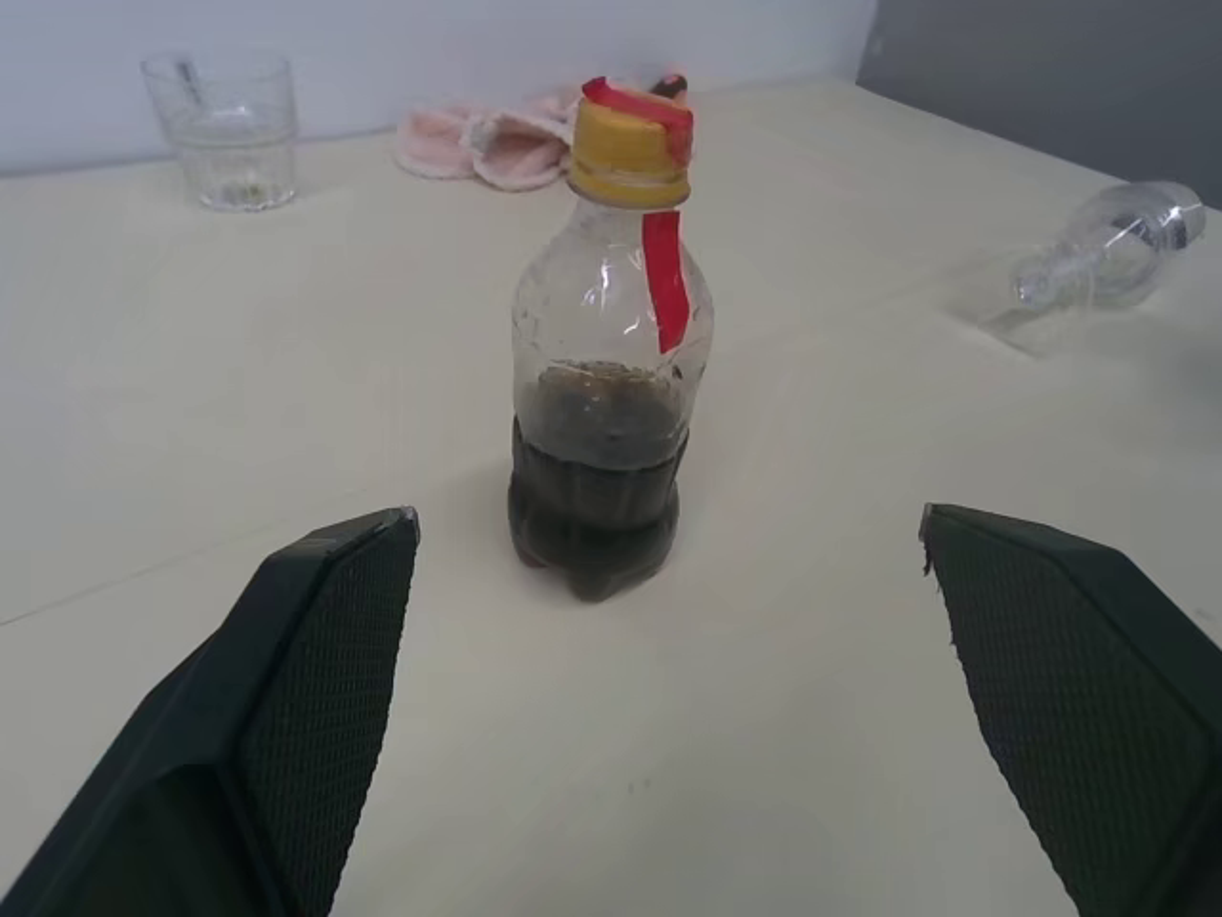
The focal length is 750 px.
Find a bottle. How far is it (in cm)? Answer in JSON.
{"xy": [613, 306], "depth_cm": 20.4}
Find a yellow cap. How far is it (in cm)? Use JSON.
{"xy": [631, 134], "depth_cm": 17.3}
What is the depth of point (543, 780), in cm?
21.8
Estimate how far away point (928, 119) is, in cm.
80.5
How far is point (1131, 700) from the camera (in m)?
0.06
